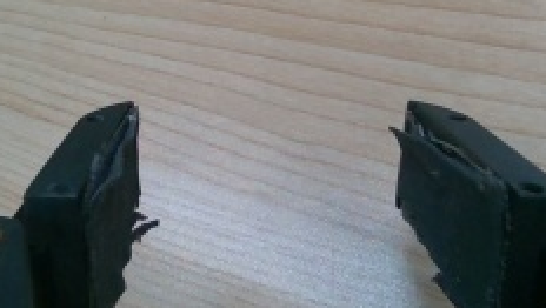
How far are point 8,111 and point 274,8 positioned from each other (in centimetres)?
10.4

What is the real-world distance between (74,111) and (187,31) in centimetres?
4.9

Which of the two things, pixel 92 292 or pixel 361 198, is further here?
pixel 361 198

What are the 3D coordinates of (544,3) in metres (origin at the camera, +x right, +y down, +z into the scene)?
(0.078, -0.043, 0.151)

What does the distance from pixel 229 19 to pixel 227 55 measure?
0.016 metres

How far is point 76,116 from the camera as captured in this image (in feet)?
0.558

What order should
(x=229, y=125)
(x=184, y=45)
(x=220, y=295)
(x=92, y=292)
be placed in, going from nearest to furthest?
(x=92, y=292) < (x=220, y=295) < (x=229, y=125) < (x=184, y=45)

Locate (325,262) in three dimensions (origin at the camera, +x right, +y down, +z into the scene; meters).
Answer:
(0.012, 0.026, 0.126)

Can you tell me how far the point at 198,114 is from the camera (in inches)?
6.24

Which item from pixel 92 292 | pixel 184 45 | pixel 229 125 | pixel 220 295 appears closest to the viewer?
pixel 92 292

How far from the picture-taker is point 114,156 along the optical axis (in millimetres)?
81

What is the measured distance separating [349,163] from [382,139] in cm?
1.1

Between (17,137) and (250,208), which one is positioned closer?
(250,208)

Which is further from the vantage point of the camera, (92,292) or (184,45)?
(184,45)

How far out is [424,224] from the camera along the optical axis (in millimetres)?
92

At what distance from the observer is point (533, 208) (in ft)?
0.225

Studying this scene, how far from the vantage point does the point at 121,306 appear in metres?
0.131

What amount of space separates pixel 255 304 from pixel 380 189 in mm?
42

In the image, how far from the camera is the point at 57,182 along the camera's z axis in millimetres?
69

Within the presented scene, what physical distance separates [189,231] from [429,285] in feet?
0.198

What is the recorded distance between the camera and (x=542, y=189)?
2.76 inches

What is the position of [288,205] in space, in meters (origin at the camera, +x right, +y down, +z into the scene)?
(0.004, 0.013, 0.136)

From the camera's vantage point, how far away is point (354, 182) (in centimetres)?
13.5
